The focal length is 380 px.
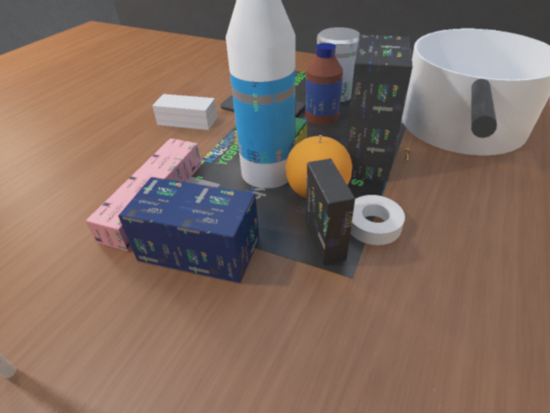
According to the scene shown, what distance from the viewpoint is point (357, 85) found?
0.439 m

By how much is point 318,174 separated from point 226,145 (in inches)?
9.89

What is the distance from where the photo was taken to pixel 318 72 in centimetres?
58.3

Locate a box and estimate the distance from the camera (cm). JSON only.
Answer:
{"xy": [377, 103], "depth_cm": 44.8}

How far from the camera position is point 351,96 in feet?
1.474

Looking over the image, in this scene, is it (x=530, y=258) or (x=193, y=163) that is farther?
(x=193, y=163)

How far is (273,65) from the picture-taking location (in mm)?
406

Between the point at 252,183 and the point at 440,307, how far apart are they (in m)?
0.276

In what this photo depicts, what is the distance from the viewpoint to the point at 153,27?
117.5 cm

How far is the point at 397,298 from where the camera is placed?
1.247 feet

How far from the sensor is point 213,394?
318mm

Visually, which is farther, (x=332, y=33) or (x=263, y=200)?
(x=332, y=33)

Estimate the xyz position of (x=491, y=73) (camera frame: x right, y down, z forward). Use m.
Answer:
(0.369, -0.227, 0.647)

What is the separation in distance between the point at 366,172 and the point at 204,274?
0.256 meters

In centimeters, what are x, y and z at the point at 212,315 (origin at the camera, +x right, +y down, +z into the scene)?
(-6.1, 10.7, 37.4)

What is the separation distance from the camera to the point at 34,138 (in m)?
0.633

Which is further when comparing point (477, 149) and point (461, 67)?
point (461, 67)

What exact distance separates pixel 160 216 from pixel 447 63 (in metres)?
0.561

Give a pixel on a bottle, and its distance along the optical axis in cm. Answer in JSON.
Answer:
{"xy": [323, 86], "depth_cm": 59.2}
